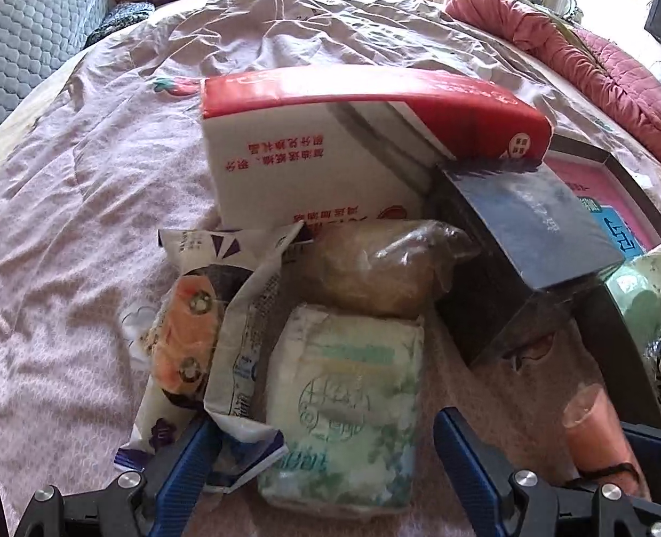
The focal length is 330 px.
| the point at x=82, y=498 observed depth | 5 centimetres. |
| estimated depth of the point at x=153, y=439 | 9 centimetres. |
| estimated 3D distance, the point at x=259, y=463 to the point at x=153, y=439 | 4 centimetres. |
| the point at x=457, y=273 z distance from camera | 14 centimetres. |
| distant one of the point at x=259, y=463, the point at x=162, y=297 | The point at x=162, y=297. |
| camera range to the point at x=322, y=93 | 12 centimetres. |
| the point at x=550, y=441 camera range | 12 centimetres. |
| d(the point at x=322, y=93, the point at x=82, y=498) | 16 centimetres. |
